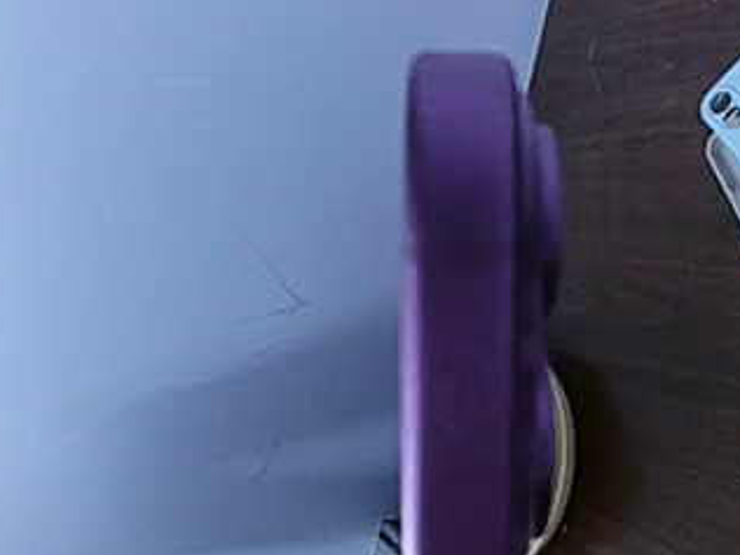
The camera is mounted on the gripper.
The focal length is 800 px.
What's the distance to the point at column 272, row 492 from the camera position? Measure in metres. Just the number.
0.753
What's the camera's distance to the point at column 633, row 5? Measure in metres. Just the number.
0.615
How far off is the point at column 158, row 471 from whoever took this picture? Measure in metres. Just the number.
0.707
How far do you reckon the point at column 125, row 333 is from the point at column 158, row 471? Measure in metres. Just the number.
0.133
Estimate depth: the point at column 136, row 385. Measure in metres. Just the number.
0.693
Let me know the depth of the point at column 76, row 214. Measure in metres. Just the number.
0.659
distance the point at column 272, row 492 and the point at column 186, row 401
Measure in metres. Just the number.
0.127
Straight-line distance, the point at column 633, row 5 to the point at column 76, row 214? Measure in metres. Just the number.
0.508
